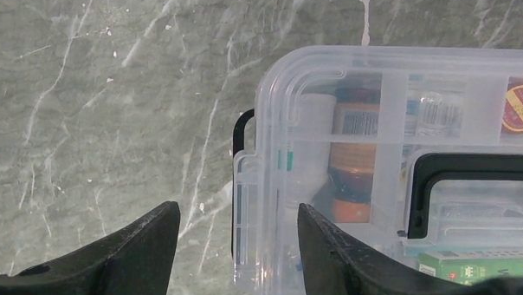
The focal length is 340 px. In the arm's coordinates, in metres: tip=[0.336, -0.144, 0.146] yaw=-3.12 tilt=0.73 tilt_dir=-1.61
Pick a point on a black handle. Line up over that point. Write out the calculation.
Black handle: pixel (434, 167)
Spot straight below the gripper: (253, 205)
Error right in the image ≈ 0.081 m
Error up in the image ≈ 0.018 m
Image right, in the arm's axes = (cos(yaw), sin(yaw)) = (cos(-3.12), sin(-3.12)) = (-1.000, -0.022)
Image up, in the arm's axes = (-sin(yaw), cos(yaw)) = (0.022, -1.000)
Move = error right × image right + error up × image up = 0.081 × (-1.000, -0.022) + 0.018 × (0.022, -1.000) = (-0.081, -0.020) m
Goal = tip + move = (0.336, -0.144) + (-0.081, -0.020) = (0.255, -0.164) m
Distance to move = √((-0.081)² + (-0.020)²) = 0.083 m
Lined up to begin with (within 0.02 m)? 0.083 ≥ 0.02, so no
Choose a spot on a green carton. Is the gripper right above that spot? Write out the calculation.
Green carton: pixel (464, 267)
Spot straight below the gripper: (253, 205)
Error right in the image ≈ 0.105 m
Error up in the image ≈ -0.033 m
Image right, in the arm's axes = (cos(yaw), sin(yaw)) = (cos(-3.12), sin(-3.12)) = (-1.000, -0.022)
Image up, in the arm's axes = (-sin(yaw), cos(yaw)) = (0.022, -1.000)
Move = error right × image right + error up × image up = 0.105 × (-1.000, -0.022) + (-0.033) × (0.022, -1.000) = (-0.106, 0.031) m
Goal = tip + move = (0.336, -0.144) + (-0.106, 0.031) = (0.230, -0.113) m
Distance to move = √((-0.106)² + 0.031²) = 0.110 m
Lined up (within 0.02 m)? 0.110 ≥ 0.02, so no
